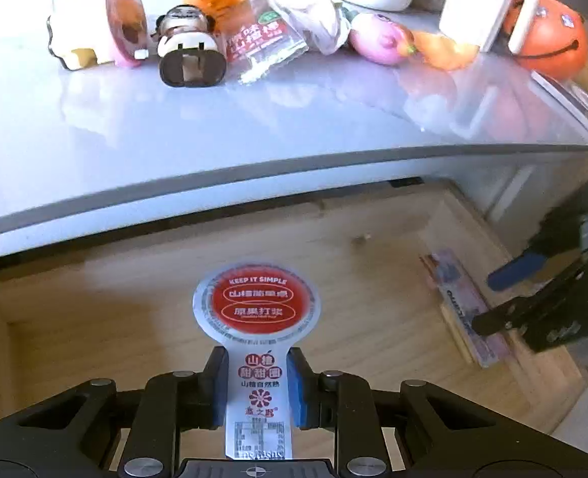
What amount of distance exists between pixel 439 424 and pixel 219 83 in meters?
0.176

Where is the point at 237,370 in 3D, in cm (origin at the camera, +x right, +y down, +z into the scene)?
(-1.8, 4.3, 11.9)

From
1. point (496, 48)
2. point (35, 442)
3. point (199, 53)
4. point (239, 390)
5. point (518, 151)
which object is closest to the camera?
point (35, 442)

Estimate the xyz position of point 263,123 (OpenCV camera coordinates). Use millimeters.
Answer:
(-13, -51, 163)

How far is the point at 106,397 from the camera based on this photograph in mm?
76

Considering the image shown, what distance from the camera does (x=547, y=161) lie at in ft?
0.842

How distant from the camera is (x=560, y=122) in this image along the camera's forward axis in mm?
306

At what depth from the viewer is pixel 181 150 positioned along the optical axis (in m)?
0.140

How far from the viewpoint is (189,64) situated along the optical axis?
166 millimetres

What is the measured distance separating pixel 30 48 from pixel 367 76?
23.1 centimetres

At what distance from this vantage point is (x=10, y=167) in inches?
4.65

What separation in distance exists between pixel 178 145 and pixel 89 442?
113mm

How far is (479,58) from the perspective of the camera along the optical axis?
0.355 metres

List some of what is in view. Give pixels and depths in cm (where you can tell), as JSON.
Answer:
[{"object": "wooden drawer", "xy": [132, 296]}, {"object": "red snack cup", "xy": [257, 305], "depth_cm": 13.5}]

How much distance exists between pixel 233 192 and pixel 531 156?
22.7 centimetres

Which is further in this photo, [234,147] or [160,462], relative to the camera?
[234,147]

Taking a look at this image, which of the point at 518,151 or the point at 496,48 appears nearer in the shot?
the point at 518,151

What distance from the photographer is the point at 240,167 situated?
0.458 ft
